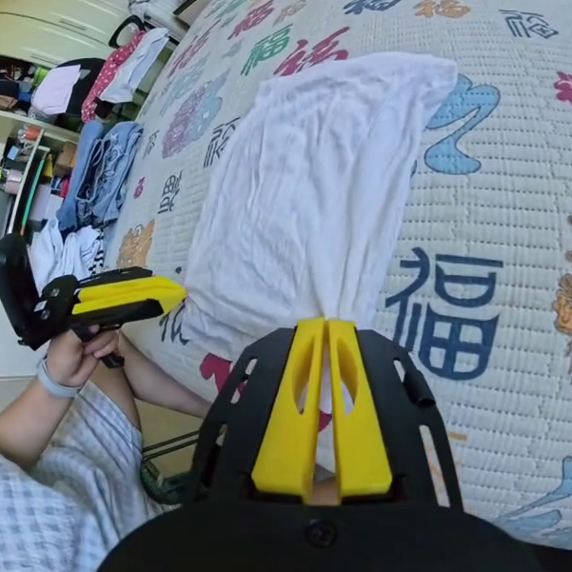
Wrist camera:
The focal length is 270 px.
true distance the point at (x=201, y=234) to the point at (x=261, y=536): 362 millimetres
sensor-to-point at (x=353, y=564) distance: 30 millimetres
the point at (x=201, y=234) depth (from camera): 361 millimetres
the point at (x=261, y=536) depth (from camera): 38 millimetres
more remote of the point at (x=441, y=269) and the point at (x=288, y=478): The point at (x=441, y=269)
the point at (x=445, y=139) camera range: 189 millimetres
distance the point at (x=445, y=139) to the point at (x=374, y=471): 251 millimetres
